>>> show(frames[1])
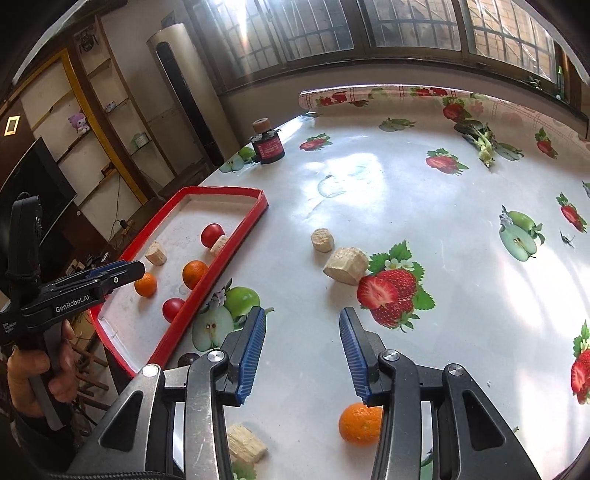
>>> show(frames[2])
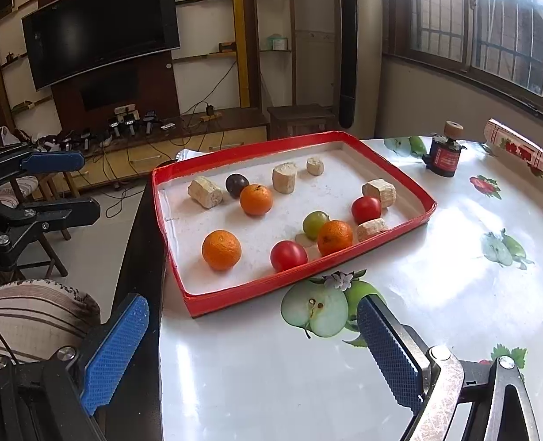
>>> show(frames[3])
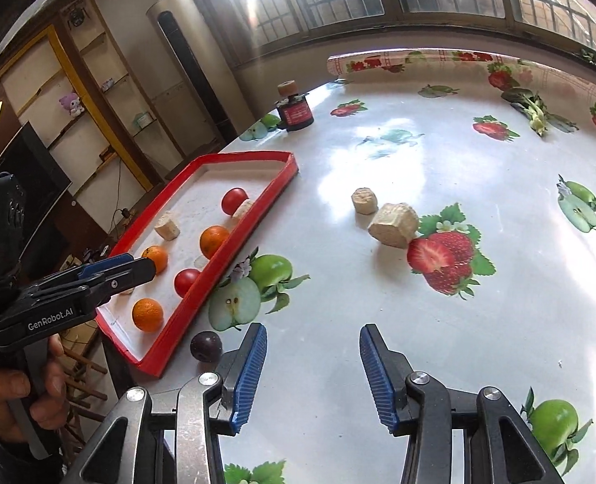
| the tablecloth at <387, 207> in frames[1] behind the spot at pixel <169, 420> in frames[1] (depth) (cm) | 21.6 |
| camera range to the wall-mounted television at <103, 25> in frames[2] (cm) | 130.4 |
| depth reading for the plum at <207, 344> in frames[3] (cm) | 18.3 |
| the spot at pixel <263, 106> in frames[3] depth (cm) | 197.7 |
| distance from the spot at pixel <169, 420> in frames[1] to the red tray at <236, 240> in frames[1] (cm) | 24.1 |
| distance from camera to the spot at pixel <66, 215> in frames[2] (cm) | 13.1 |
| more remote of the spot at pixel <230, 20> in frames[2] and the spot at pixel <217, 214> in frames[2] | spot at pixel <230, 20> in frames[2] |
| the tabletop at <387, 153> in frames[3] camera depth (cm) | 30.0 |
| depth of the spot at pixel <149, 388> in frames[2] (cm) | 14.6 |
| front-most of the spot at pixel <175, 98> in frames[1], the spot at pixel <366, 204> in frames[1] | spot at pixel <366, 204> in frames[1] |
